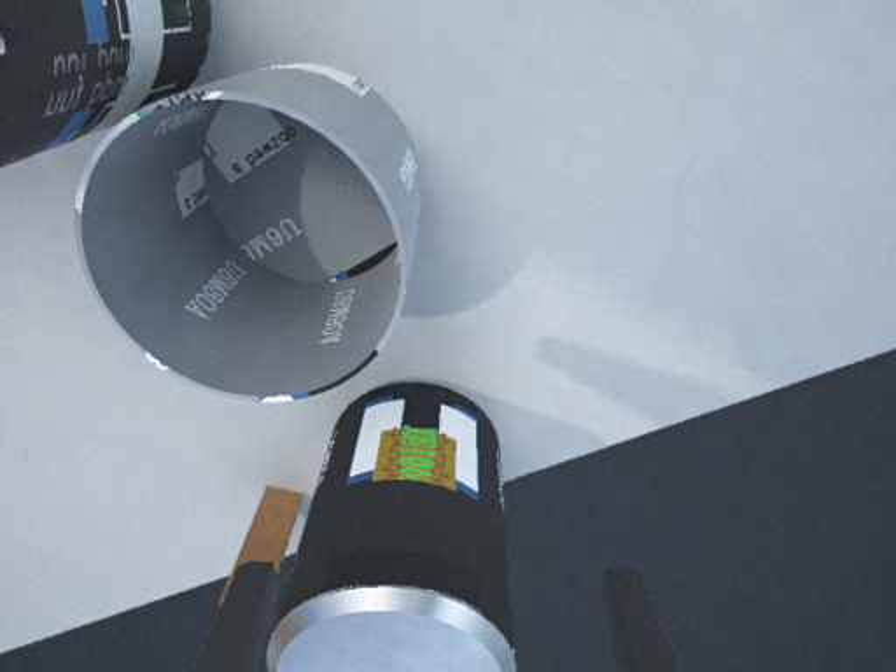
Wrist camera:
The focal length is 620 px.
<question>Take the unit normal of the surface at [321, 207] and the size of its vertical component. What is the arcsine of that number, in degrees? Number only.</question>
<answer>90</answer>
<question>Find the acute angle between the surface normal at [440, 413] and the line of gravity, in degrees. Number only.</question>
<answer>90</answer>
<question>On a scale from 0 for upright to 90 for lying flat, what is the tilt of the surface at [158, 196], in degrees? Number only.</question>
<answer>1</answer>
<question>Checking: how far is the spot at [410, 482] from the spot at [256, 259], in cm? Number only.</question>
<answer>10.1</answer>
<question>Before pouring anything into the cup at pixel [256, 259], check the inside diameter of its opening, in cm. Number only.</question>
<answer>7.8</answer>
